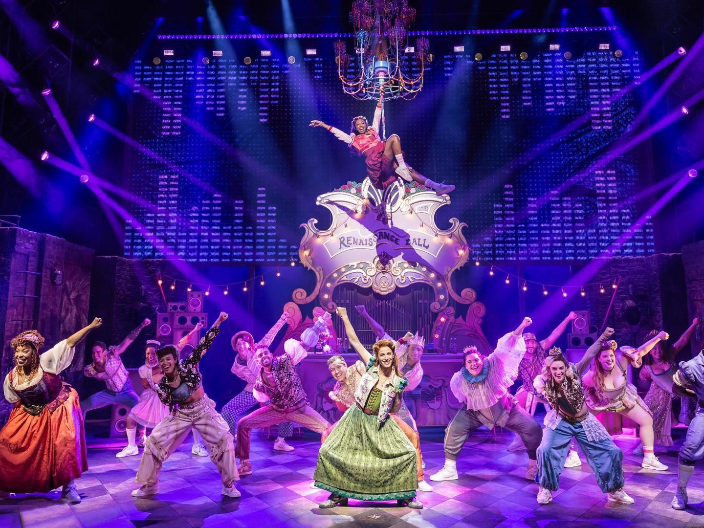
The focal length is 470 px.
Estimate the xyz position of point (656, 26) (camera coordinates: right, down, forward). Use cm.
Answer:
(573, -445, 848)

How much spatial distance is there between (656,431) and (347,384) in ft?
14.6

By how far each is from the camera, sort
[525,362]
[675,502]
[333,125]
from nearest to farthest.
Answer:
[675,502] < [525,362] < [333,125]

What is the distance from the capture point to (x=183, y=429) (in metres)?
4.67

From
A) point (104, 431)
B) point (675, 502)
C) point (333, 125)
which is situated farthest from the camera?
point (333, 125)

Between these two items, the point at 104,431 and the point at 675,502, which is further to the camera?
the point at 104,431

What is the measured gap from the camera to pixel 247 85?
31.8 ft

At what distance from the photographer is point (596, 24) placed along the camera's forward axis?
906 cm

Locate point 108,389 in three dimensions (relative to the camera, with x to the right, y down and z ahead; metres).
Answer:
(-3.37, 1.75, 6.73)

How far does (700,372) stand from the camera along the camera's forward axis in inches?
162

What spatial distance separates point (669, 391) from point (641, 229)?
361 centimetres

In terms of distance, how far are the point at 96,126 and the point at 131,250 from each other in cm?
238

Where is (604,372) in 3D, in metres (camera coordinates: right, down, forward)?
(3.08, 1.33, 5.55)

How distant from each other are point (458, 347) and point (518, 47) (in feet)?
20.0

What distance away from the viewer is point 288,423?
6.74 meters

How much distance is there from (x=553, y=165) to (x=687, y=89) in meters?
2.53

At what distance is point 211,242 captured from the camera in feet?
30.3

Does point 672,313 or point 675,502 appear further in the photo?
point 672,313

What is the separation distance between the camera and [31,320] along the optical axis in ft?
23.3

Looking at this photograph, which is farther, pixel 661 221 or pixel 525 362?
pixel 661 221

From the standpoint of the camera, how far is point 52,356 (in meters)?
4.61

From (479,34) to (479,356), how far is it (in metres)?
7.11

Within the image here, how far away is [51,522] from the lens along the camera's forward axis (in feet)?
13.4
